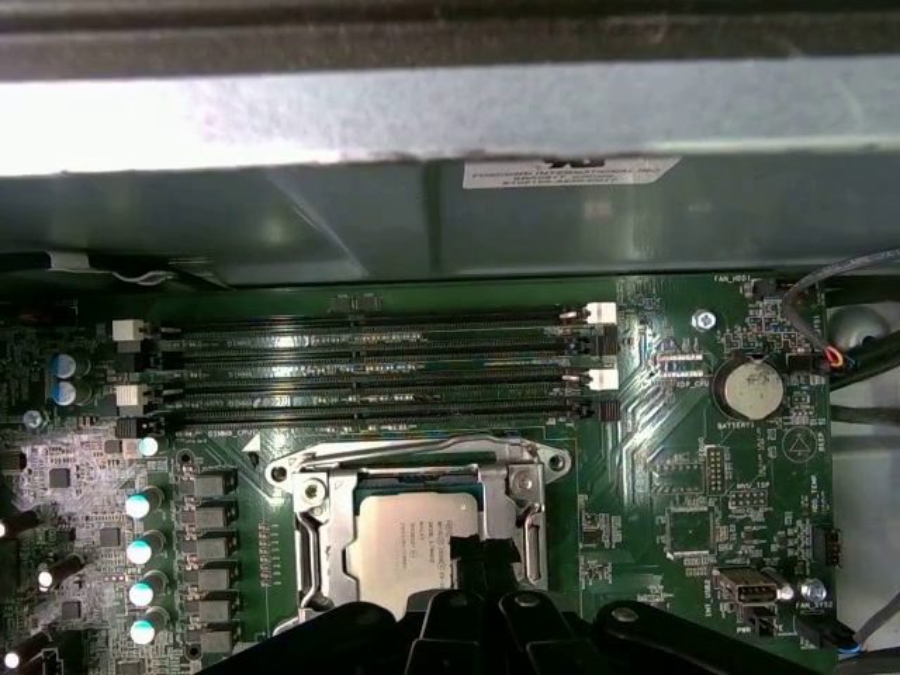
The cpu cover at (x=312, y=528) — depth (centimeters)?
18.3
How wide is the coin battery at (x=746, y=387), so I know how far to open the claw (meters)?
0.023
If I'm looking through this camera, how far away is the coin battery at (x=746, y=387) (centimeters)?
18.4
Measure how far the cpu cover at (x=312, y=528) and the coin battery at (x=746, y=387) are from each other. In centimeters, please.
15.1
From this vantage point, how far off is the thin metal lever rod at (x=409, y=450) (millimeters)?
185
